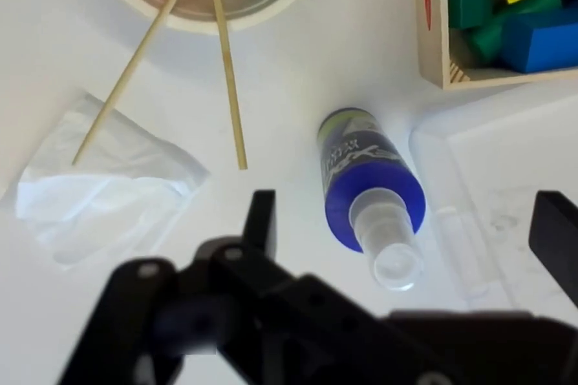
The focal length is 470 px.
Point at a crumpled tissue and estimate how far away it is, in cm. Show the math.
Location: (104, 178)
Opposite edges: (39, 147), (162, 236)
Size in the image = √((162 − 39)² + (236 − 147)²) = 152 px
Real size ≈ 11.2 cm
Distance from the camera = focal length × real size ÷ size in the image = 470 × 11.2 ÷ 152 = 34.6 cm
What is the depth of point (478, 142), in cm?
36.4
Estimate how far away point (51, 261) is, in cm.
39.1
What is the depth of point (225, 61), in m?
0.278
